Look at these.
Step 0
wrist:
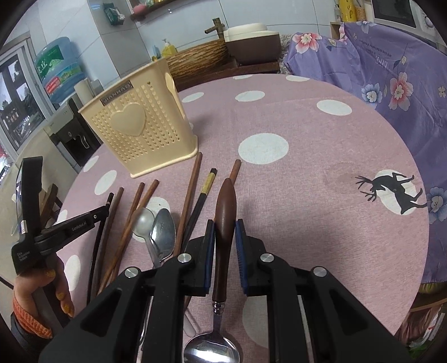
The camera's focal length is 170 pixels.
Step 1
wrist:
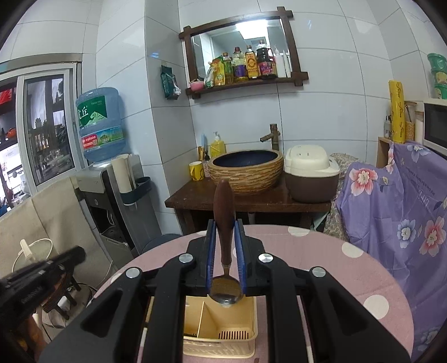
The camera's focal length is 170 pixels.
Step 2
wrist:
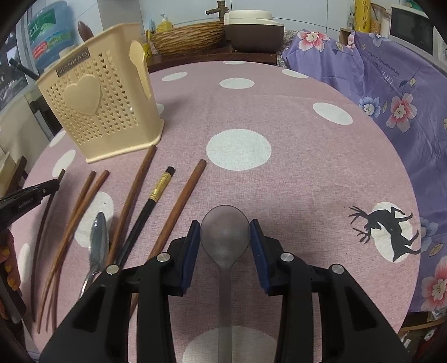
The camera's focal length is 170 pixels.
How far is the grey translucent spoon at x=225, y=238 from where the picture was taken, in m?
0.112
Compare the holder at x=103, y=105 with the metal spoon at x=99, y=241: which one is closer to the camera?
metal spoon
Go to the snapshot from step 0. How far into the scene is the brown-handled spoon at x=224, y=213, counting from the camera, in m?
0.122
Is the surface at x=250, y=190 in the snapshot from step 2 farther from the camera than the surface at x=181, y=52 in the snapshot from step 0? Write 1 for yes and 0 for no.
0
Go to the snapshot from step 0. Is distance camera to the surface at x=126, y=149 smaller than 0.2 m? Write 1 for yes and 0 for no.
0
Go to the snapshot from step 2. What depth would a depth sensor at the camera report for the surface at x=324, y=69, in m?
0.467
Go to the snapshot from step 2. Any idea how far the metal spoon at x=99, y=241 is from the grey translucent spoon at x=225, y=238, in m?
0.106
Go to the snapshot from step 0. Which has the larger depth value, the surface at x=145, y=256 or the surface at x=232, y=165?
surface at x=232, y=165
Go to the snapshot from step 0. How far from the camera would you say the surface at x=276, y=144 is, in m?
0.234
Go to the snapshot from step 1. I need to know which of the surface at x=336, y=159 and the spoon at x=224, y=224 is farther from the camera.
surface at x=336, y=159
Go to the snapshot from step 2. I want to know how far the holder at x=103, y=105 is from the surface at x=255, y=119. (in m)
0.194
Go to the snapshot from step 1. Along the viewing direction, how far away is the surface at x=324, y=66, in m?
0.750
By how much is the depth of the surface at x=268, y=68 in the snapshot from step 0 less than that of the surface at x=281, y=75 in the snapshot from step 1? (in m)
0.198
